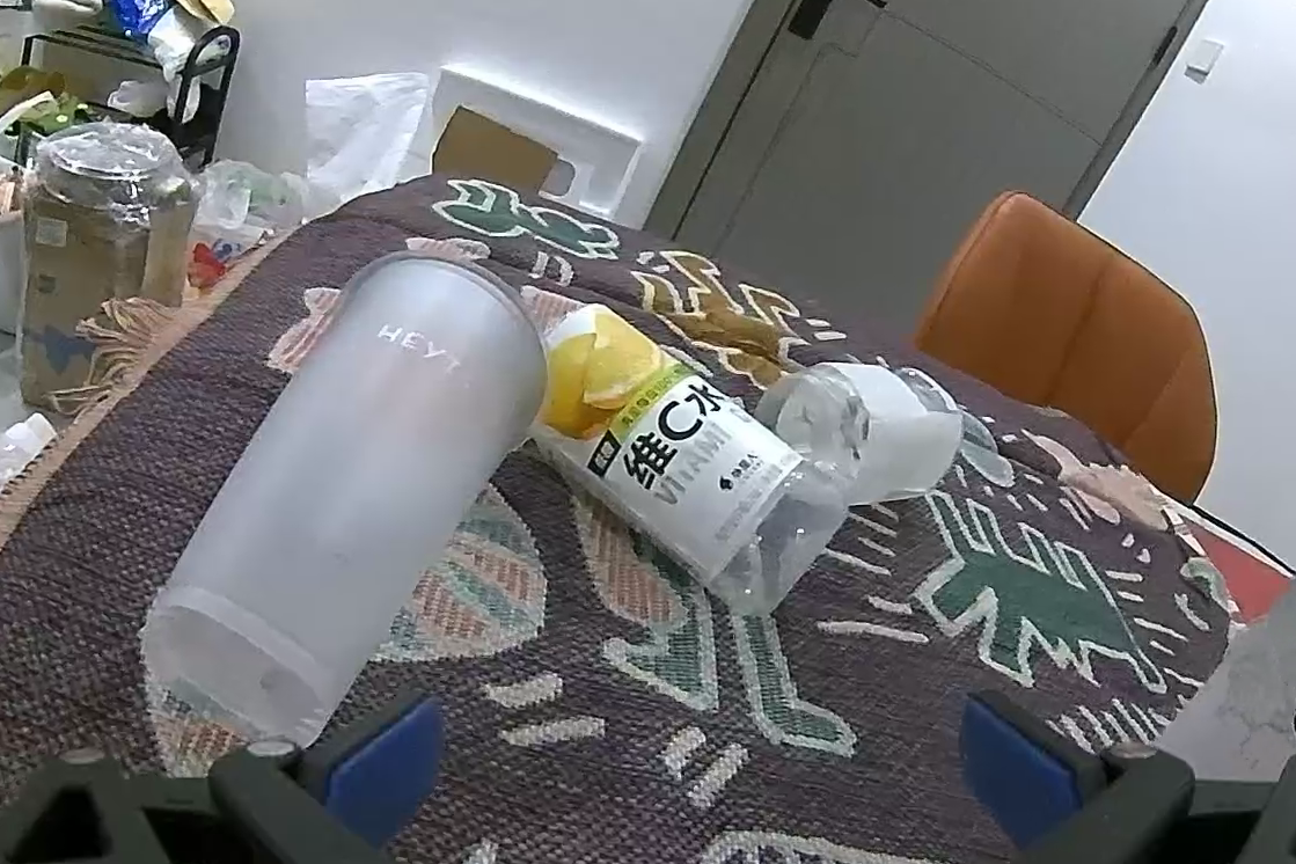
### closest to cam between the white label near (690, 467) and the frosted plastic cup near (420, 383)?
frosted plastic cup

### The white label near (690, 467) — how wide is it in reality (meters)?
0.061

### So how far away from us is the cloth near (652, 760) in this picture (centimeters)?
25.4

